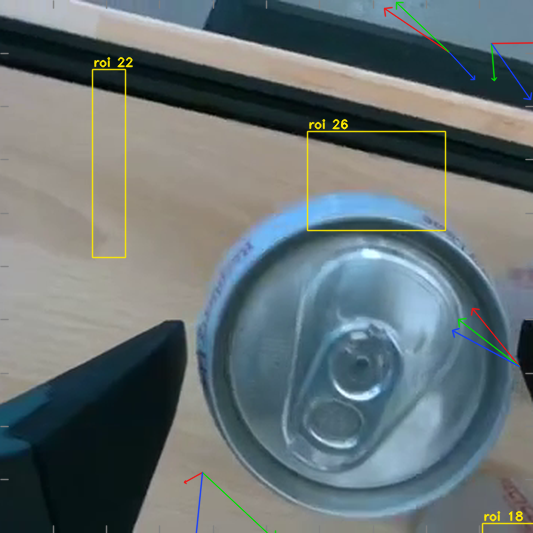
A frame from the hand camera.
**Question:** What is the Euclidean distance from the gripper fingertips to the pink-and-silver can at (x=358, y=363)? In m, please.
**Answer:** 0.017

